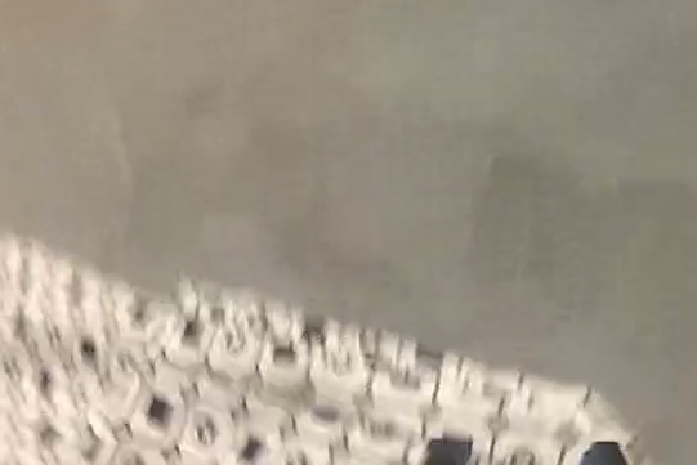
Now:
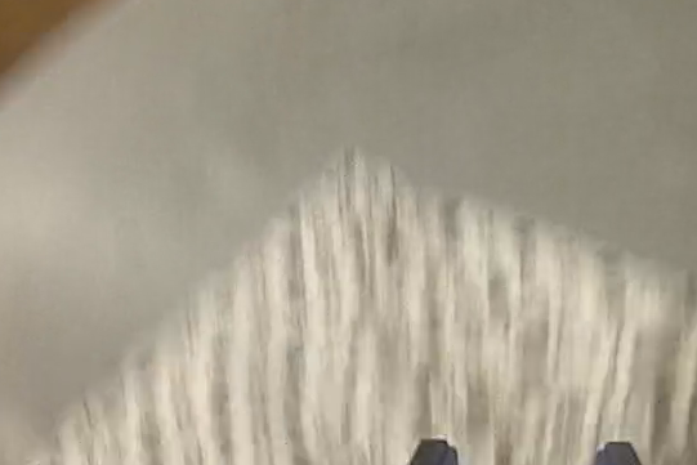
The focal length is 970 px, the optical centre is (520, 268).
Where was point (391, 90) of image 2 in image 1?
out of view
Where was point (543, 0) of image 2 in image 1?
out of view
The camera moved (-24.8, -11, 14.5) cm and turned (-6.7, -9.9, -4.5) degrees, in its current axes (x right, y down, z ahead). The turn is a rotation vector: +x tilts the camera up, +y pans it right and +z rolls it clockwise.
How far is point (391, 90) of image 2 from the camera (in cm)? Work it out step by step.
In image 1: out of view, so can't triangulate
Depth by eye: about 37.7 cm
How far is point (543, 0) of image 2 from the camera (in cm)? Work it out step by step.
In image 1: out of view, so can't triangulate
Depth by eye: about 39.9 cm
